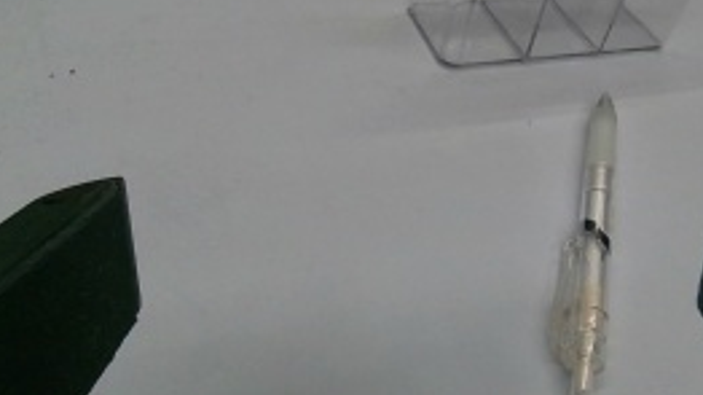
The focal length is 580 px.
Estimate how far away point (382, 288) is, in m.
0.188
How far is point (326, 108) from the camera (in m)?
0.247
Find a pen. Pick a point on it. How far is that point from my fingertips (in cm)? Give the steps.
Where the fingertips would meet: pixel (432, 204), depth ≈ 11.2 cm
Pen: pixel (575, 334), depth ≈ 18.1 cm
Ahead = object depth − fingertip depth = 18.1 − 11.2 = 6.9 cm
Right of the fingertips ≈ 5.1 cm
Down from the fingertips ≈ 4.2 cm
Straight-line distance = √(ahead² + right² + down²) = √(6.9² + 5.1² + 4.2²) = 9.6 cm
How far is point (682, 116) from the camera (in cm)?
25.9
